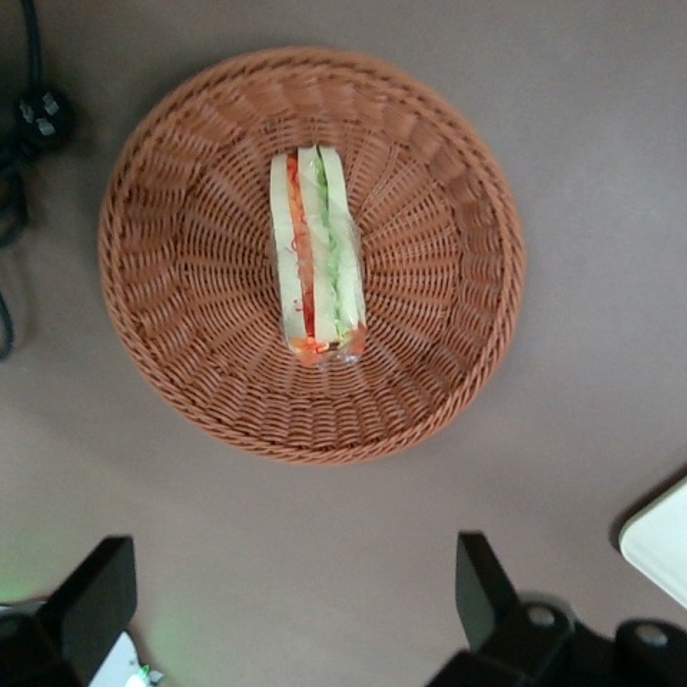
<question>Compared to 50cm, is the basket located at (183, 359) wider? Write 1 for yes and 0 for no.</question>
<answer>0</answer>
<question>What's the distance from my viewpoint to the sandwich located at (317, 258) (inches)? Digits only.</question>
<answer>14.4</answer>
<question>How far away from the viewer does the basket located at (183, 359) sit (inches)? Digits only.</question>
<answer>16.6</answer>
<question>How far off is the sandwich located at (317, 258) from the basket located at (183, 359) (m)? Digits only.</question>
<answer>0.138</answer>
